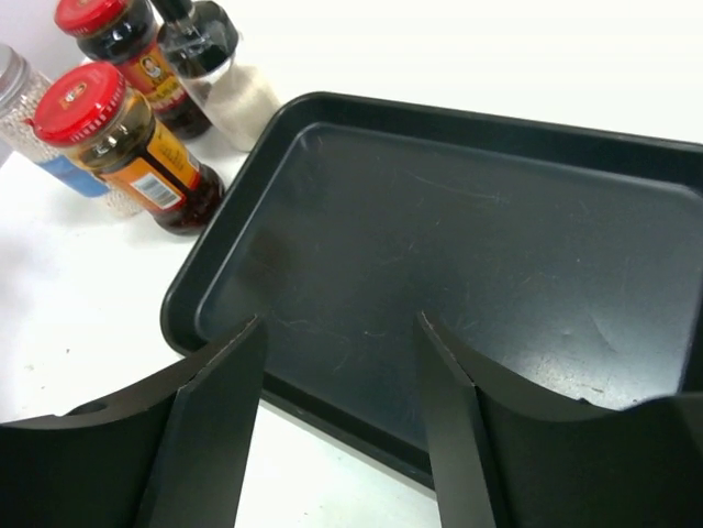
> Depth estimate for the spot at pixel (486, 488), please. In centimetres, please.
About 7.0 centimetres.
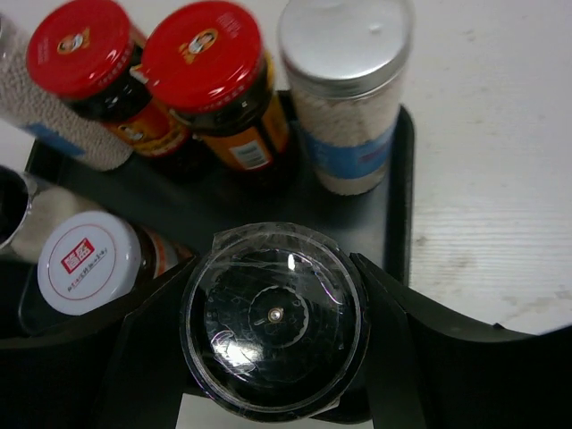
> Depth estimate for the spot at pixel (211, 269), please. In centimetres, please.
About 11.5 centimetres.
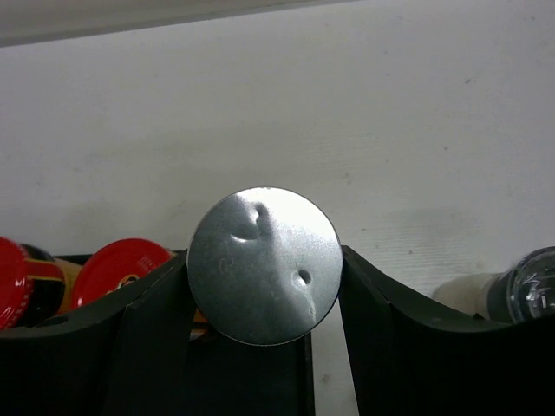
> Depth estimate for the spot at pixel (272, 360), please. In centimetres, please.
About 29.7 centimetres.
